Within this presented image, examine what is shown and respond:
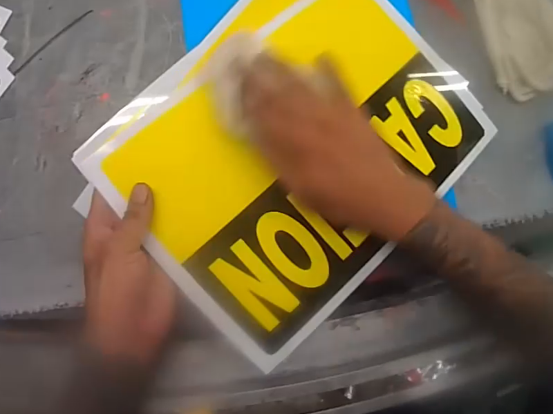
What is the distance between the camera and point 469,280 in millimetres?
334

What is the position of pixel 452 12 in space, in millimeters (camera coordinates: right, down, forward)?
(207, -221, 426)

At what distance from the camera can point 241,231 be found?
0.376 meters

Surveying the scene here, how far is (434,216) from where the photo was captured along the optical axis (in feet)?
1.115

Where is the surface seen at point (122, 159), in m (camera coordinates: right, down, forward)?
(-0.131, -0.038, 0.342)

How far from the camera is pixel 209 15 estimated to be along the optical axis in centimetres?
39.2

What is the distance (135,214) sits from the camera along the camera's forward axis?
336 millimetres

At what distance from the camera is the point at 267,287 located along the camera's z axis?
1.234 ft

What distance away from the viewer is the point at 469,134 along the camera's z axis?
417mm

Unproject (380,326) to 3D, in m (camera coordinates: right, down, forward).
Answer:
(0.102, 0.121, 0.403)

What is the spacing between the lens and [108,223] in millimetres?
334

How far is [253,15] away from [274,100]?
9.5 centimetres

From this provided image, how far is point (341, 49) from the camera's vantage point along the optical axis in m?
0.394

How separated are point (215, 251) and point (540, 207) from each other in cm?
37.1
